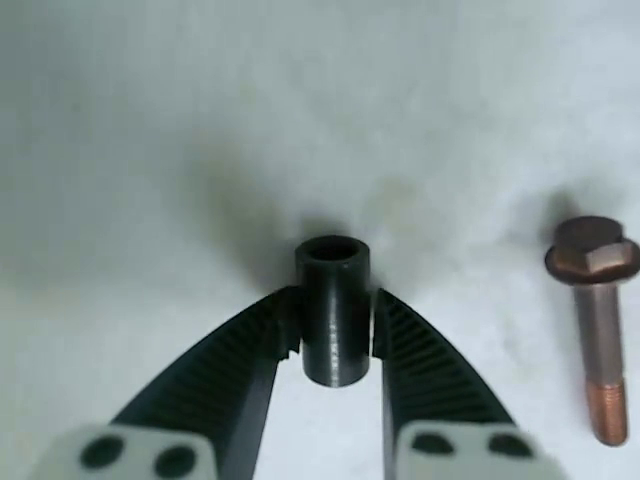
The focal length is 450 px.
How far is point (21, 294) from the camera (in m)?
0.141
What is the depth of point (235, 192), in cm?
12.7
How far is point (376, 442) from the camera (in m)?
0.165
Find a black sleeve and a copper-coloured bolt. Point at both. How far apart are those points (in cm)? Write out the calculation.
Black sleeve: pixel (334, 300), depth ≈ 12.3 cm
Copper-coloured bolt: pixel (598, 330), depth ≈ 12.6 cm
Gap across the image ≈ 7.4 cm
Depth gap = 12.6 − 12.3 = 0.3 cm
Distance = √(gap across the image² + depth gap²) = √(7.4² + 0.3²) = 7.4 cm
